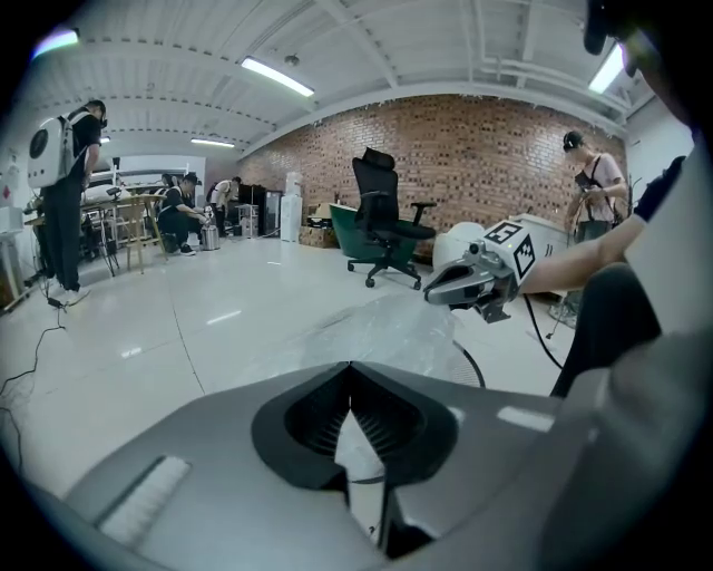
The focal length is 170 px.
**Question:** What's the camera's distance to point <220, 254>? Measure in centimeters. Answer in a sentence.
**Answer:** The camera sees point <220, 254> at a depth of 172.4cm.

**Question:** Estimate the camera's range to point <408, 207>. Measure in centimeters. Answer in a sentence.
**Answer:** The estimated depth of point <408, 207> from the camera is 212.9cm.

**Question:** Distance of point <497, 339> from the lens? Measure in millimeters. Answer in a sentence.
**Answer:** Measured from the camera, point <497, 339> is 652mm away.

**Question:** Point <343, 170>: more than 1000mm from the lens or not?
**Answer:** yes

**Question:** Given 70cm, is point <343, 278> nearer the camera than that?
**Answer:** no

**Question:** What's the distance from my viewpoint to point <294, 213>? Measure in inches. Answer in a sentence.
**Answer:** Seen from the camera, point <294, 213> lies at a depth of 112.7in.

